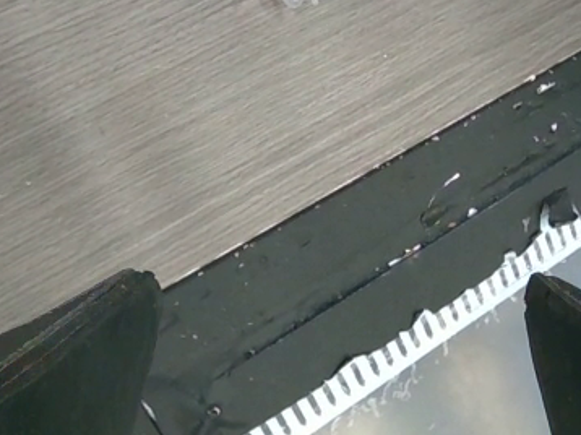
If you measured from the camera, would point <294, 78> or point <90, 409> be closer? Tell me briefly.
Point <90, 409> sits closer.
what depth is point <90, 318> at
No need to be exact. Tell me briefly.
Somewhere near 0.11 m.
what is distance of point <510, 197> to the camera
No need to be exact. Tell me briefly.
Around 0.42 m.
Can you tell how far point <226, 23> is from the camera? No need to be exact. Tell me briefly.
Roughly 0.35 m.
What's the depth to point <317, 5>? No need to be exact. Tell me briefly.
0.36 m.
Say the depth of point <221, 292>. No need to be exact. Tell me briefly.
Around 0.37 m.
